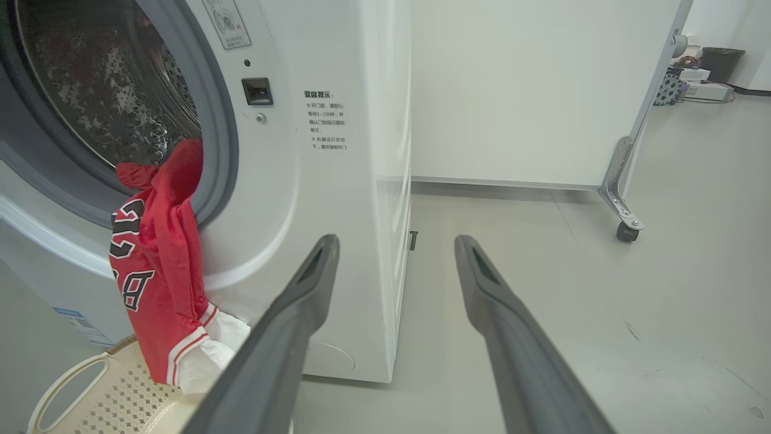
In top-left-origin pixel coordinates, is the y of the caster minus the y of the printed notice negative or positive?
Positive.
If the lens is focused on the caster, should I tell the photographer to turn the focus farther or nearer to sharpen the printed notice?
Nearer.
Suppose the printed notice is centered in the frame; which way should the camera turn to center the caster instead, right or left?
Right.
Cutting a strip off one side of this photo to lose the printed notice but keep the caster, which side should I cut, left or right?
Left.
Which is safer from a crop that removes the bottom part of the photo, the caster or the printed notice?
The printed notice.
